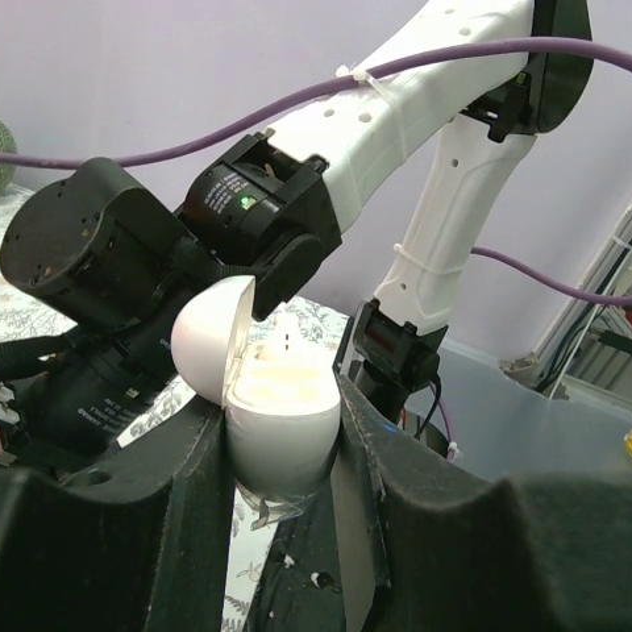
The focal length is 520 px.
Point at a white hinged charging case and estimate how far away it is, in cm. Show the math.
Pixel: (274, 385)
Edges: (210, 287), (319, 483)
Span in pixels = √((319 - 210)² + (483 - 287)²) = 224 px
Actual span ≈ 5.2 cm
Depth = focal length × actual span / span in pixels = 520 × 5.2 / 224 = 12.1 cm
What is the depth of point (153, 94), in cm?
77.7
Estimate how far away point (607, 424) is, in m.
0.758
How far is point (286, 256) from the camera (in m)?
0.266
